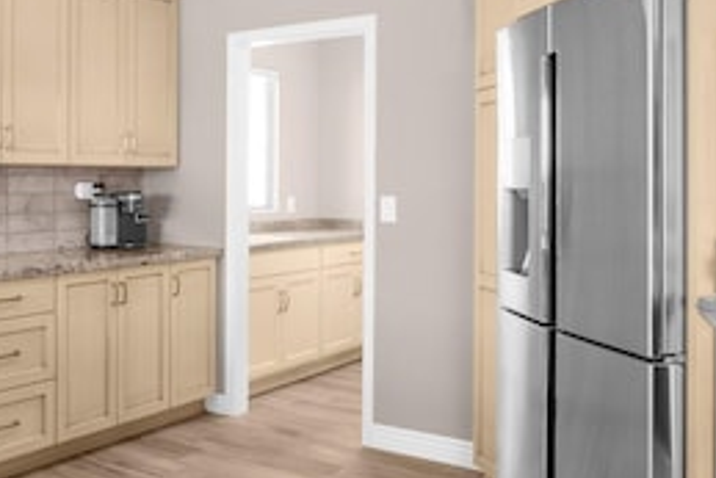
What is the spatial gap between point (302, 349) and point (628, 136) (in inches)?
137

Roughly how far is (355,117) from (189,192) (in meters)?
2.39

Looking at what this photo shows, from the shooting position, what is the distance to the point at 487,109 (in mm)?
3546

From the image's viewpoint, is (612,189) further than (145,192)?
No

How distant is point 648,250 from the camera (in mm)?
2126

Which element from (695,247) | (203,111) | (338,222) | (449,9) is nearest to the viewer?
(695,247)

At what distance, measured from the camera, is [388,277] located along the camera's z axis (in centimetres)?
411

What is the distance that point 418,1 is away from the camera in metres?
3.94

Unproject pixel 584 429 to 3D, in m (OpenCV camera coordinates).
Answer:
(0.60, 0.50, 2.41)

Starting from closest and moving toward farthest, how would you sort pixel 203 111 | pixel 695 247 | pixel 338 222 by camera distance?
1. pixel 695 247
2. pixel 203 111
3. pixel 338 222

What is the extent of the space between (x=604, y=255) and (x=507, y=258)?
58 centimetres

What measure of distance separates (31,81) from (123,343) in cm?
133

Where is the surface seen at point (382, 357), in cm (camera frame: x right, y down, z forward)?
(10, 56, 415)

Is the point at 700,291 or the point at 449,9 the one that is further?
the point at 449,9

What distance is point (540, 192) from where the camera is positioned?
258 centimetres

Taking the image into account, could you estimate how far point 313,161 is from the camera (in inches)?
267

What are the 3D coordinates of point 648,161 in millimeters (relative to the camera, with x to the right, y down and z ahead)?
(685, -192, 2109)

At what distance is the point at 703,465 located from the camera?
210 cm

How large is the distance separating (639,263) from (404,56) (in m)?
2.10

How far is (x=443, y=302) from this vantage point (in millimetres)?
3975

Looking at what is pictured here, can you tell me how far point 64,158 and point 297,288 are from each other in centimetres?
178

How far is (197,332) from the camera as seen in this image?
448 cm

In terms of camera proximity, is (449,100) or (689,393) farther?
(449,100)
